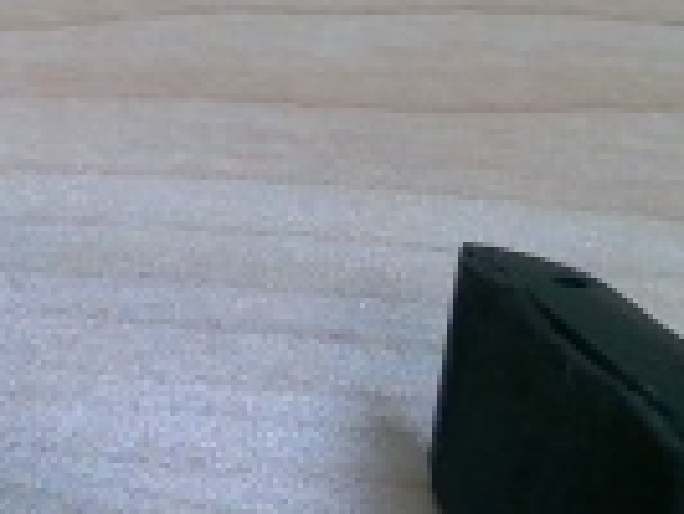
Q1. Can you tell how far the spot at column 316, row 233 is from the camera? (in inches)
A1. From the lens, the spot at column 316, row 233 is about 4.9 inches away.

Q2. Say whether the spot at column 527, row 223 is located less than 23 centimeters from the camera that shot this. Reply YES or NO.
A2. YES.

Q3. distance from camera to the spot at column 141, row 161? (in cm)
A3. The spot at column 141, row 161 sits 12.3 centimeters from the camera.

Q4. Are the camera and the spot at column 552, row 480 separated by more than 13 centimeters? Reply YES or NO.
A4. NO.

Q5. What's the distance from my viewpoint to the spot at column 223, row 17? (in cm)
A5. Measured from the camera, the spot at column 223, row 17 is 13.6 centimeters away.

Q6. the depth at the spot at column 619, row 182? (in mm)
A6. Measured from the camera, the spot at column 619, row 182 is 136 millimeters away.

